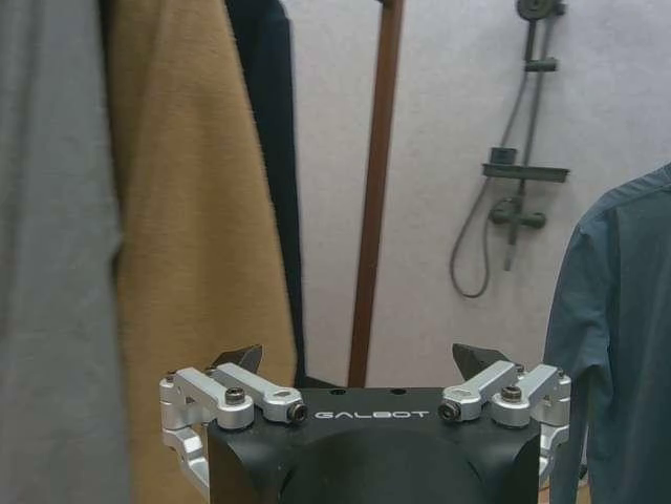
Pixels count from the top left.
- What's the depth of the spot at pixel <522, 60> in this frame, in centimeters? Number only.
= 149.2
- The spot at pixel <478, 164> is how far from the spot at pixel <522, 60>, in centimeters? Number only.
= 39.2
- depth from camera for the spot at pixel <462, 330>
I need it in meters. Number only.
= 1.708
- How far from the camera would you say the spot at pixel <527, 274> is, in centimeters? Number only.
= 157.3
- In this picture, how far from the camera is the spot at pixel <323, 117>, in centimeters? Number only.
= 187.6
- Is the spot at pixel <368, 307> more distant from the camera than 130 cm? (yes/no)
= no
